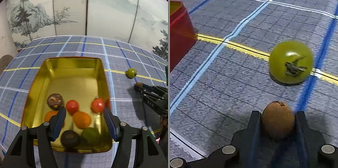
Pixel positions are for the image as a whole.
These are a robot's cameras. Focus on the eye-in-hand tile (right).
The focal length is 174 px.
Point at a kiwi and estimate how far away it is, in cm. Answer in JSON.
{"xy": [278, 119], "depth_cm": 10.8}
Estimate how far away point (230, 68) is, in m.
0.164
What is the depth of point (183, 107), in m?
0.135
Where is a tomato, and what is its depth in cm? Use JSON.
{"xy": [291, 62], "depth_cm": 13.0}
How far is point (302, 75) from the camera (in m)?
0.136
